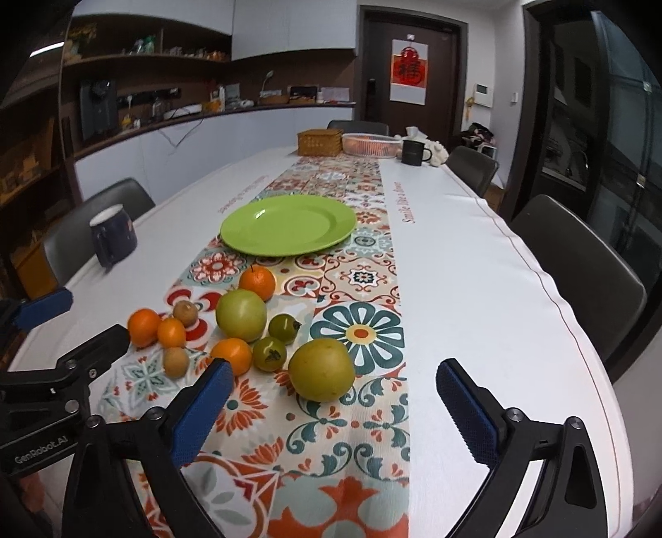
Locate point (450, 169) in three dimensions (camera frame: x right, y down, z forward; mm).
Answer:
(475, -475, 891)

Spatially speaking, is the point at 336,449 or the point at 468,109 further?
the point at 468,109

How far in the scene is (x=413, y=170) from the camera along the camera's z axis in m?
0.800

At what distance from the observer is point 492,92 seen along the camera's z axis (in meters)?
1.458

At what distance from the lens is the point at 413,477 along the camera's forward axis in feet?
0.453

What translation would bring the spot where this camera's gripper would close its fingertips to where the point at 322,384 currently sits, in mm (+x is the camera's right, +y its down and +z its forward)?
(-9, 31, 35)

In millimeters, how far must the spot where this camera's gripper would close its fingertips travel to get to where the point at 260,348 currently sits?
94

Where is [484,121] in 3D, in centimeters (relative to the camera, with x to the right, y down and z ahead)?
(136.8, -149.5, 167.4)

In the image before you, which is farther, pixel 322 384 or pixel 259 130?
pixel 259 130

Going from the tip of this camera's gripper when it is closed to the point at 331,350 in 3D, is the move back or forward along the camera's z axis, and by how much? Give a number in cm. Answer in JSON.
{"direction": "forward", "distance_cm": 4.5}

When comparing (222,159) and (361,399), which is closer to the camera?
(361,399)

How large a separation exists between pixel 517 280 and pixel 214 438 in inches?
17.03

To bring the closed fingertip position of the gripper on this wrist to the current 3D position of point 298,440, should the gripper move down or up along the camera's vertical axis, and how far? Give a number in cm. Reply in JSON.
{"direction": "down", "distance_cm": 7.8}

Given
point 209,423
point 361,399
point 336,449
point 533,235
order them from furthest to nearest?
point 533,235, point 361,399, point 336,449, point 209,423

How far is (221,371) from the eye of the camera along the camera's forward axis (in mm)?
99

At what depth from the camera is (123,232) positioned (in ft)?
1.070

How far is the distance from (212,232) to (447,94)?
2512 millimetres

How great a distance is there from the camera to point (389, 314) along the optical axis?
0.267 meters

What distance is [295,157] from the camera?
89.7 centimetres

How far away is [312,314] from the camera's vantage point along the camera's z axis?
0.263m

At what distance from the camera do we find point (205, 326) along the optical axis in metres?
0.243

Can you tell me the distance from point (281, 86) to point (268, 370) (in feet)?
7.958

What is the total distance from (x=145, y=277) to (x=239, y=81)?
7.912ft

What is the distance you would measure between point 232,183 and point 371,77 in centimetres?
206.7

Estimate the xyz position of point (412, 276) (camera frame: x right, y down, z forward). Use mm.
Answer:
(100, -11, 321)

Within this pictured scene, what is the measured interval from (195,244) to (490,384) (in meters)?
0.449

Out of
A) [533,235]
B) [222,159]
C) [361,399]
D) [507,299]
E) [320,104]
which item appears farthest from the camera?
[320,104]
